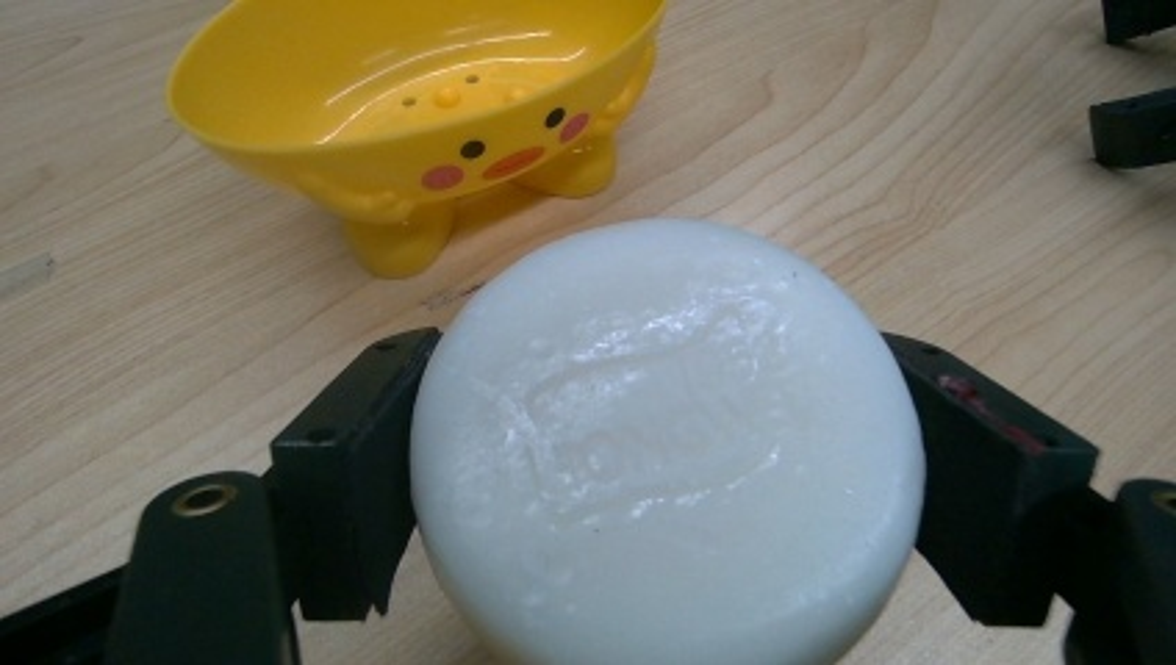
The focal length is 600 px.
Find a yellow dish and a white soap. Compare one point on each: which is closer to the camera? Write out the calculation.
Yellow dish: at (389, 103), depth ≈ 17.3 cm
White soap: at (667, 450), depth ≈ 6.7 cm
Depths: 6.7 < 17.3
Closer: white soap
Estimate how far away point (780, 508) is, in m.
0.064
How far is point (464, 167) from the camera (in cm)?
13.8
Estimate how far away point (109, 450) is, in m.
0.148
